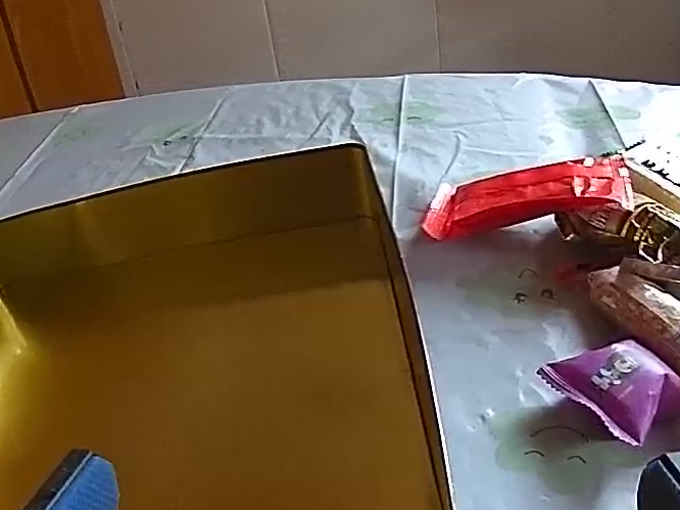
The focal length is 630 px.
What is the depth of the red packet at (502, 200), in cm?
35.7
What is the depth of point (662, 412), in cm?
24.4
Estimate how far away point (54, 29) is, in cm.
116.1
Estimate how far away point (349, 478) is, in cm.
24.7
